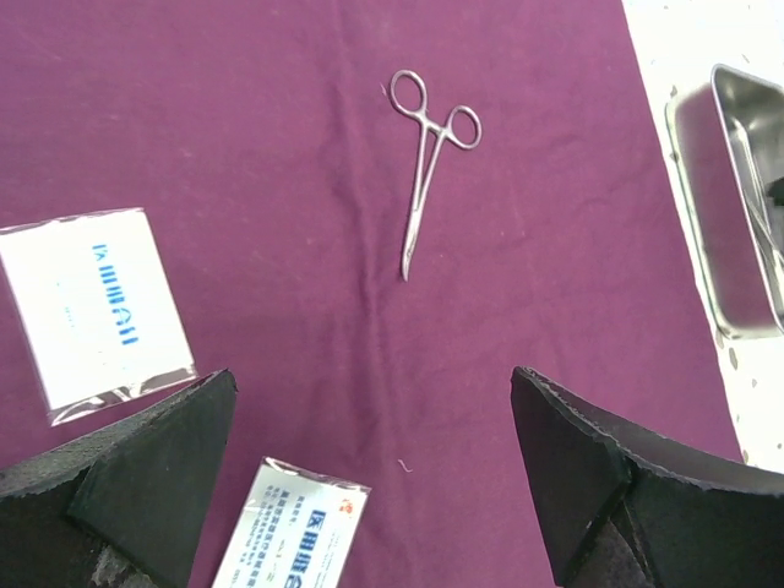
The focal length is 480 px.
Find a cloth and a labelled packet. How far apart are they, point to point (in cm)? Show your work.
Cloth: at (238, 119), depth ≈ 21.8 cm
Labelled packet: at (295, 529), depth ≈ 18.8 cm
Difference in the image plane ≈ 17.7 cm
Depth difference = 21.8 - 18.8 = 3.0 cm
Distance = √(difference in the image plane² + depth difference²) = √(17.7² + 3.0²) = 18.0 cm
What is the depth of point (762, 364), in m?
0.419
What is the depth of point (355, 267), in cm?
23.3
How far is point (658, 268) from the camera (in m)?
0.364
